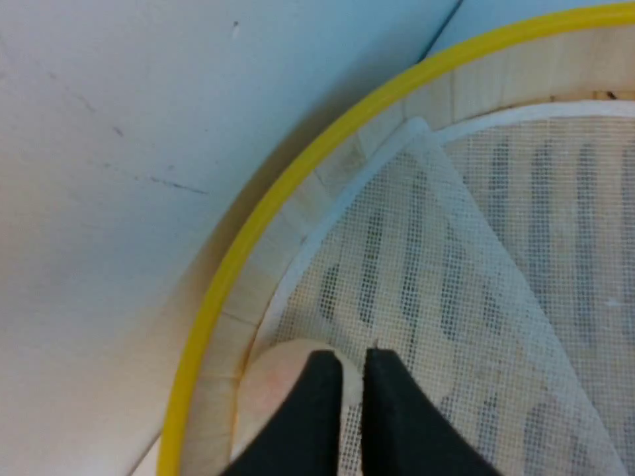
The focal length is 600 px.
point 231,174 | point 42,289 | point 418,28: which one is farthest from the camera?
point 418,28

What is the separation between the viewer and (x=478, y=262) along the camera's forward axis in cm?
18.7

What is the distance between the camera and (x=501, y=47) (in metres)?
0.175

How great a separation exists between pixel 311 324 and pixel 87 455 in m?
0.080

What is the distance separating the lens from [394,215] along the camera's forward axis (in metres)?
0.198

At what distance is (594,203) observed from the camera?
0.628ft

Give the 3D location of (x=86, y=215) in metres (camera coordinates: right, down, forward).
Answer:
(-0.051, -0.005, 0.134)

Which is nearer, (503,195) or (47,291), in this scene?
(47,291)

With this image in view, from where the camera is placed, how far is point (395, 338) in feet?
0.620

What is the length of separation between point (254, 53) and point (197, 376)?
8.7 centimetres

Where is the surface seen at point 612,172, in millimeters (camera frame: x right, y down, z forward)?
(96, -21, 192)

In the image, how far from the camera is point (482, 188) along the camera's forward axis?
7.81 inches

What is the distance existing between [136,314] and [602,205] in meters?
0.148

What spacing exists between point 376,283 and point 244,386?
0.175 ft

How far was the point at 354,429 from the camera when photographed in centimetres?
18.3

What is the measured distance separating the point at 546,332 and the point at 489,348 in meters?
0.018

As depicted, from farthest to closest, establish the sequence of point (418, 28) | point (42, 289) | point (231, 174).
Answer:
point (418, 28), point (231, 174), point (42, 289)

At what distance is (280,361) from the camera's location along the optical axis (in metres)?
0.188

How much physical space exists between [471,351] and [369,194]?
0.061 metres

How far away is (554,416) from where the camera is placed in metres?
0.173

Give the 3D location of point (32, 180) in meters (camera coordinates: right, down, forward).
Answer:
(-0.054, -0.011, 0.117)

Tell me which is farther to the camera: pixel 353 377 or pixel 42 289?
pixel 353 377

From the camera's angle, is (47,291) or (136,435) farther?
(136,435)
